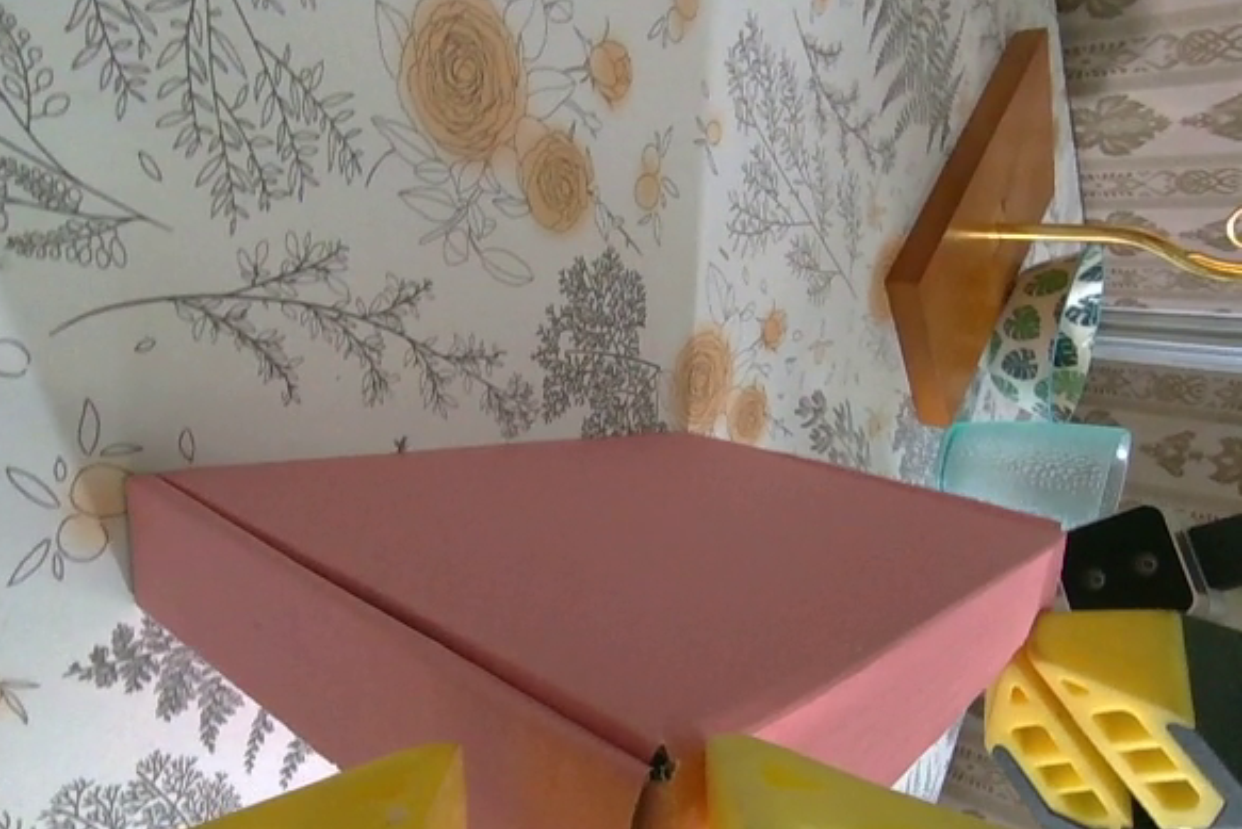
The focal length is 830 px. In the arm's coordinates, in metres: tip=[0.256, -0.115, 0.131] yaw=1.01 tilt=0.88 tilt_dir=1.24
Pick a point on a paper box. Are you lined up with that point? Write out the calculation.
Paper box: at (582, 608)
Going straight down, the gripper lands at: (583, 780)
Gap right in the picture ≈ 0.024 m
Gap up in the picture ≈ 0.007 m
Picture right, in the arm's axes = (cos(yaw), sin(yaw)) = (cos(1.01), sin(1.01)) = (0.532, 0.847)
Picture up, in the arm's axes = (-sin(yaw), cos(yaw)) = (-0.847, 0.532)
Move = gap right · picture right + gap up · picture up = 0.024 · (0.532, 0.847) + 0.007 · (-0.847, 0.532) = (0.007, 0.024) m
New position = tip + move = (0.256, -0.115) + (0.007, 0.024) = (0.263, -0.091) m
Length of the move = √(0.007² + 0.024²) = 0.025 m
Lined up (within 0.02 m)? 0.025 ≥ 0.02, so no
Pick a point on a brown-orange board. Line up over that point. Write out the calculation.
Brown-orange board: at (951, 282)
Going straight down, the gripper lands at: (583, 780)
Gap right in the picture ≈ 0.424 m
Gap up in the picture ≈ 0.035 m
Picture right, in the arm's axes = (cos(yaw), sin(yaw)) = (cos(1.01), sin(1.01)) = (0.532, 0.847)
Picture up, in the arm's axes = (-sin(yaw), cos(yaw)) = (-0.847, 0.532)
Move = gap right · picture right + gap up · picture up = 0.424 · (0.532, 0.847) + 0.035 · (-0.847, 0.532) = (0.196, 0.378) m
New position = tip + move = (0.256, -0.115) + (0.196, 0.378) = (0.452, 0.263) m
Length of the move = √(0.196² + 0.378²) = 0.426 m
Lined up already (within 0.02 m)? 0.426 ≥ 0.02, so no
